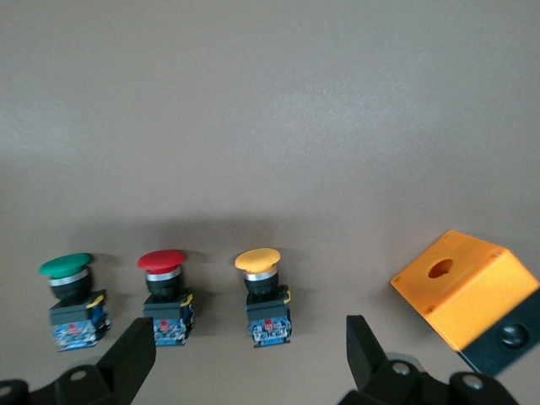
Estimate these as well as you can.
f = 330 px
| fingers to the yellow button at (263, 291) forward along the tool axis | 104 millimeters |
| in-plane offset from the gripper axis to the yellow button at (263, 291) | 5 millimeters right, 25 millimeters down |
